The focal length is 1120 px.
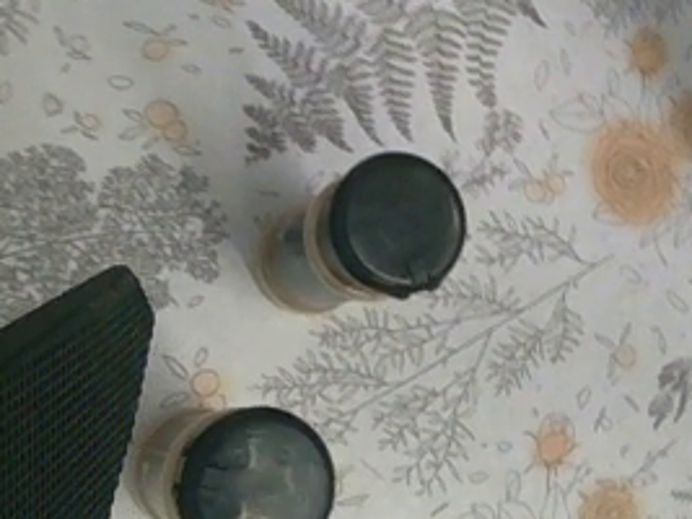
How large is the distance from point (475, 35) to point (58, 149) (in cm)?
16.8

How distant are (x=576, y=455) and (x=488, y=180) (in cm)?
11.4

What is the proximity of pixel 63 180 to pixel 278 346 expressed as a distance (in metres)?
0.094

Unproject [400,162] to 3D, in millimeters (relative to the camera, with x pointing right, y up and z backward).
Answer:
(16, 28, -320)

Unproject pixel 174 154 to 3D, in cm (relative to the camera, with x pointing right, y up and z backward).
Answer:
(-6.0, 3.8, -40.8)

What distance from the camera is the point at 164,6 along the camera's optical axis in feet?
1.353

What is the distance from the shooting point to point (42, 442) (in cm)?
12.0

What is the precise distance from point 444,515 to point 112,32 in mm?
213

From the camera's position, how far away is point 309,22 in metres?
0.429

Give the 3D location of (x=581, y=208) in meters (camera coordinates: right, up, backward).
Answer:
(0.098, 0.021, -0.454)

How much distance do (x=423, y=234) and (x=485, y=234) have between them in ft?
0.413

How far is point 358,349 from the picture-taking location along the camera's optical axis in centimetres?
41.9

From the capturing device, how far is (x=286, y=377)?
0.410m

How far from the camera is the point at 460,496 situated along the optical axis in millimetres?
424

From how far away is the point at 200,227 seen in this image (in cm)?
40.7

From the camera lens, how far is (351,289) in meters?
0.333

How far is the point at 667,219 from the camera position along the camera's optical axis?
466 mm
